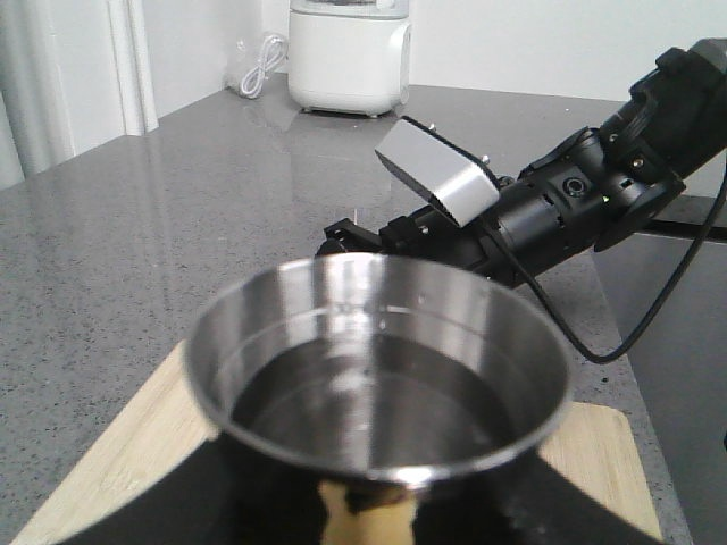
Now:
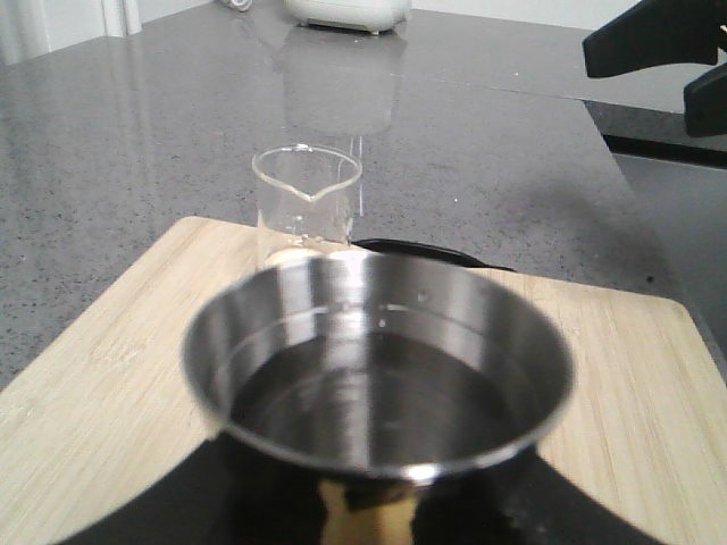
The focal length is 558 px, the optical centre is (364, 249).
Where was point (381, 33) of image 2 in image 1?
[379, 116]
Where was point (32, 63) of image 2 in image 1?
[58, 169]
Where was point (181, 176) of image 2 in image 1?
[186, 287]
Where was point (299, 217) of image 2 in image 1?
hidden
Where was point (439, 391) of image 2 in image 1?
moved
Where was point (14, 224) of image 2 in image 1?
[39, 346]
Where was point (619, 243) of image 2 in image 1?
[581, 342]
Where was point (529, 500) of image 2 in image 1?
on the gripper
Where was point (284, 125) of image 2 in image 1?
[284, 225]
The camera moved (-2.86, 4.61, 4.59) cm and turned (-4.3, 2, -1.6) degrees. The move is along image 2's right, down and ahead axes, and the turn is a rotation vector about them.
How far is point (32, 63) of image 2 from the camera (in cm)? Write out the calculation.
Same point in image 1: (58, 169)
Lens distortion: small
Without the rotation = (58, 169) rotated by (4.3, -2, 1.6) degrees = (31, 114)
Shift in y = 114 − 63 = 51 px
Pixels from centre = 114 − 249 = -135 px
Depth = (focal length × move down − pixels from centre × move ahead) / shift = (558 × 4.61 − (-135) × 4.59) / 51 = (2572.38 − (-619.65)) / 51 = 3192.03 / 51 = 62.6 cm
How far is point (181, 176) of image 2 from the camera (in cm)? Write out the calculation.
Same point in image 1: (186, 287)
Lens distortion: small
Without the rotation = (186, 287) rotated by (4.3, -2, 1.6) degrees = (164, 240)
Shift in y = 240 − 176 = 64 px
Pixels from centre = 240 − 249 = -9 px
Depth = (focal length × move down − pixels from centre × move ahead) / shift = (558 × 4.61 − (-9) × 4.59) / 64 = (2572.38 − (-41.31)) / 64 = 2613.69 / 64 = 40.8 cm
